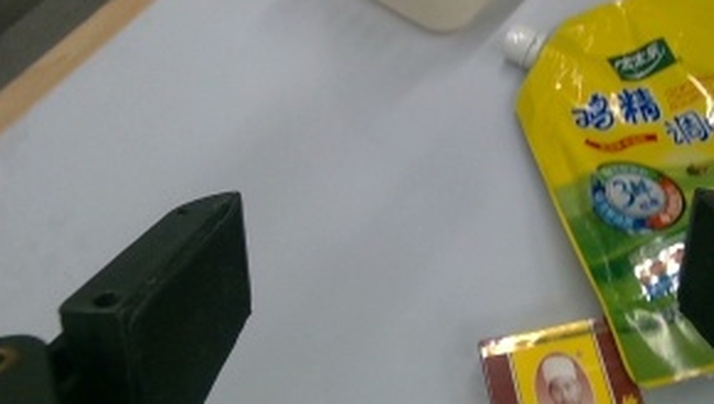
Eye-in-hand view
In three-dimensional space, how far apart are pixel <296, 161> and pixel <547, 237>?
5.7 inches
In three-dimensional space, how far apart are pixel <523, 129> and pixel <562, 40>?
2.3 inches
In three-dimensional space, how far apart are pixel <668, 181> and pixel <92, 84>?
14.1 inches
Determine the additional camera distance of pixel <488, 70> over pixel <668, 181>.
2.8 inches
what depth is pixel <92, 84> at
14.7 inches
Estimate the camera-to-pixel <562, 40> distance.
11.1 inches
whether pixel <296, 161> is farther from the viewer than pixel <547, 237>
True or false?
true
